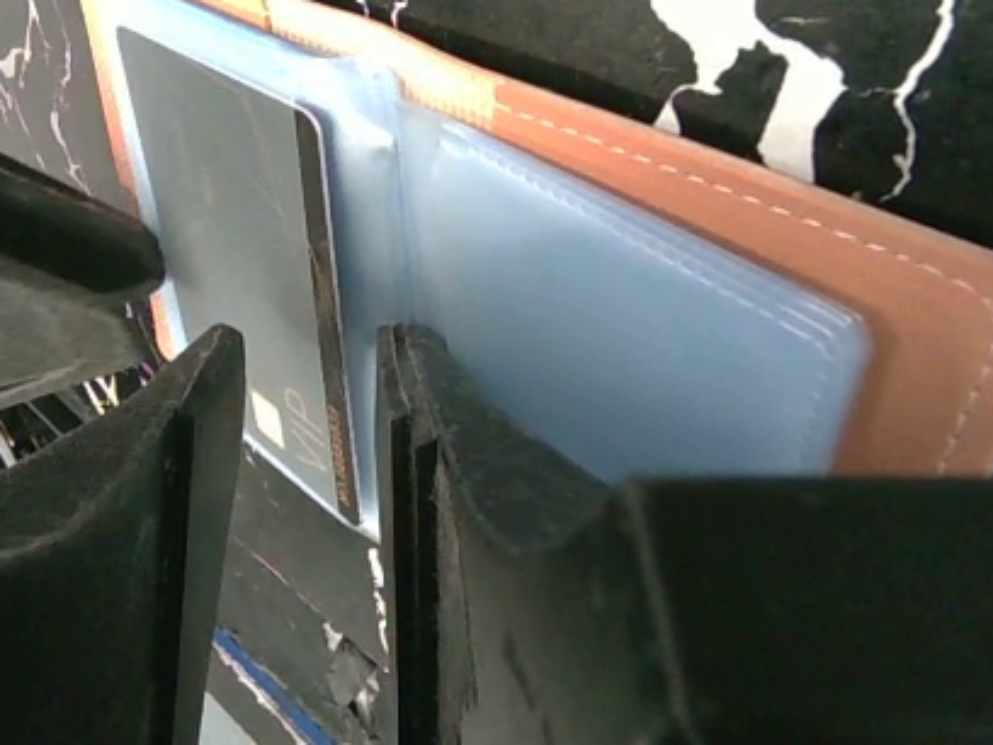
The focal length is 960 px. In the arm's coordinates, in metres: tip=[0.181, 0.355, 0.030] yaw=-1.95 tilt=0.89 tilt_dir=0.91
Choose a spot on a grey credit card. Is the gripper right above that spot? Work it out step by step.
Grey credit card: at (231, 154)
Where the gripper would land: (325, 332)
Gap right in the image ≈ -0.022 m
Gap up in the image ≈ 0.022 m
Image right, in the arm's axes = (cos(yaw), sin(yaw)) = (cos(-1.95), sin(-1.95)) = (-0.370, -0.929)
Image up, in the arm's axes = (-sin(yaw), cos(yaw)) = (0.929, -0.370)
Move = gap right * image right + gap up * image up = -0.022 * (-0.370, -0.929) + 0.022 * (0.929, -0.370) = (0.029, 0.012) m
Target = tip + move = (0.181, 0.355) + (0.029, 0.012) = (0.210, 0.367) m
Length of the move = sqrt(0.029^2 + 0.012^2) = 0.031 m
Lined up (within 0.02 m)? 0.031 >= 0.02, so no
